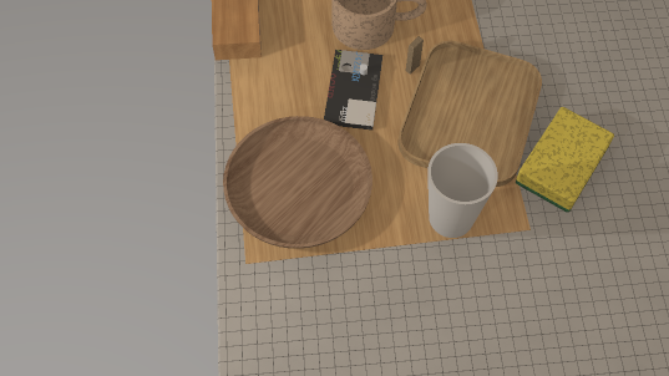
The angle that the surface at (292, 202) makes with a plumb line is 90°.
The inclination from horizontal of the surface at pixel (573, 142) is 0°.
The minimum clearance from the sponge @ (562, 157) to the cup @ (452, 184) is 5.8 cm.
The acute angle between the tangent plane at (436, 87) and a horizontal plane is 0°.
